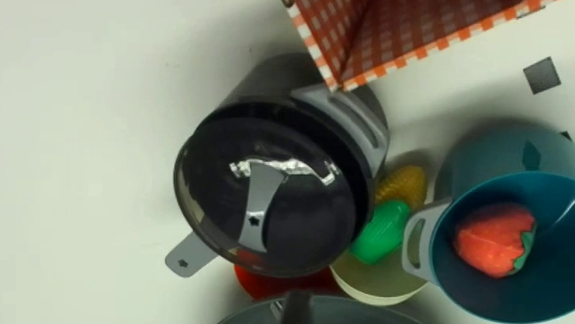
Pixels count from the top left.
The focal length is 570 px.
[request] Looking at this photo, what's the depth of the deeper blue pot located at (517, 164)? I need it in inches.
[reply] 12.8 in or so.
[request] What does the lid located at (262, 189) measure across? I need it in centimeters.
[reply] Just about 10.6 cm.
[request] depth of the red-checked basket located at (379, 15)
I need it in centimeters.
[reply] Depth: 31.1 cm.
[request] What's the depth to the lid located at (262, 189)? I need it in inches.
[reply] Close to 12.4 in.
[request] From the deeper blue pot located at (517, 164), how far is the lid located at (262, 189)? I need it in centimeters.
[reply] That's roughly 14.5 cm.
